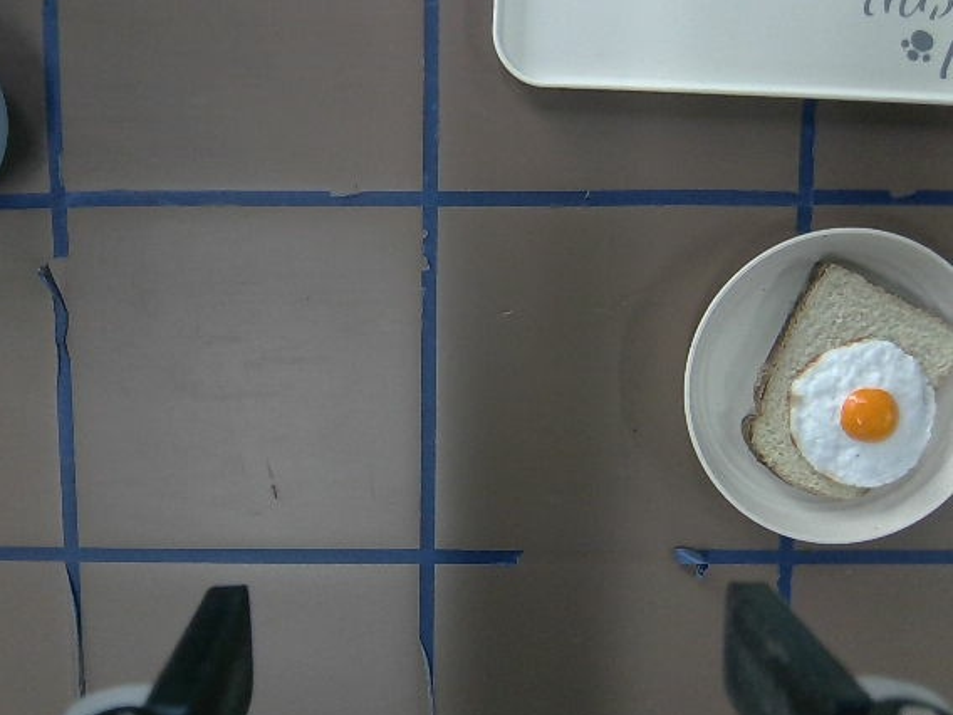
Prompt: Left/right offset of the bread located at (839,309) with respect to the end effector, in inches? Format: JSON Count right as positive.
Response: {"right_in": 9.8}

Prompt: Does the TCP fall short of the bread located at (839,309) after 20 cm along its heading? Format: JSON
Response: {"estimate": true}

